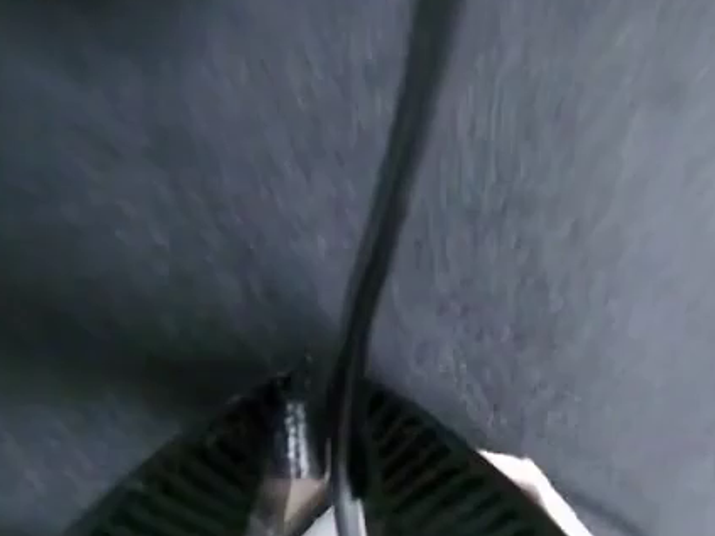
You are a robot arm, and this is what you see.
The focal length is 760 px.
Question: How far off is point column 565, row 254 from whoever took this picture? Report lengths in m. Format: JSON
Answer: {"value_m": 0.208}

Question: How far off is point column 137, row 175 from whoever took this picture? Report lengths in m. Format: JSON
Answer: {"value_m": 0.204}

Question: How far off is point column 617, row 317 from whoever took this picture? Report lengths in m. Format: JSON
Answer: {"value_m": 0.216}

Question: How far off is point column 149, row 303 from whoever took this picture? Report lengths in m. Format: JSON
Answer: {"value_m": 0.220}

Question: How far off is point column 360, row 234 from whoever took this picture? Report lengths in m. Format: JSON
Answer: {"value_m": 0.208}

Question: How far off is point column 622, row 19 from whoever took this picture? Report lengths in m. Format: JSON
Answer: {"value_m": 0.182}

